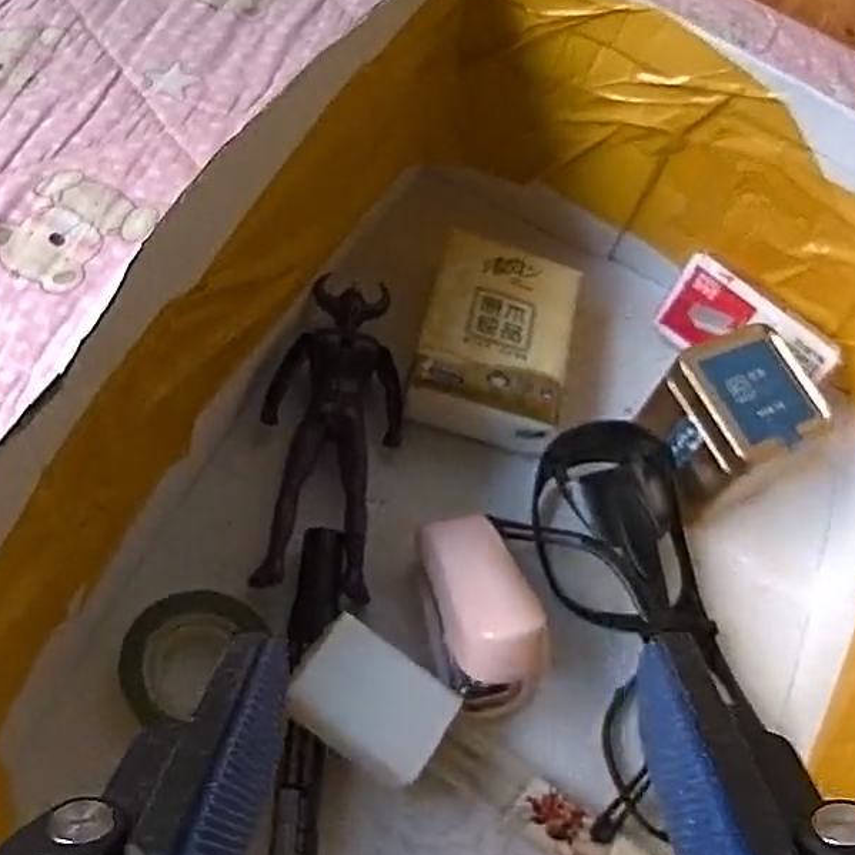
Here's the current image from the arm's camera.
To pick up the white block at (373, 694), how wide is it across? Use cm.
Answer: It's about 4.4 cm across.
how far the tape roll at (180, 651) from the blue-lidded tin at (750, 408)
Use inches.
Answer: Approximately 7.9 in.
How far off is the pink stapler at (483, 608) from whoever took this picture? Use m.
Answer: Estimated at 0.255 m.
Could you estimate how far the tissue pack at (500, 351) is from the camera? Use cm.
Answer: I'd say 30.3 cm.
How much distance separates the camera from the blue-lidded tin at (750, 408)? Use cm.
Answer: About 28.5 cm.
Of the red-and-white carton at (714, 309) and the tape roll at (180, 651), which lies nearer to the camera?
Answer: Going with the tape roll.
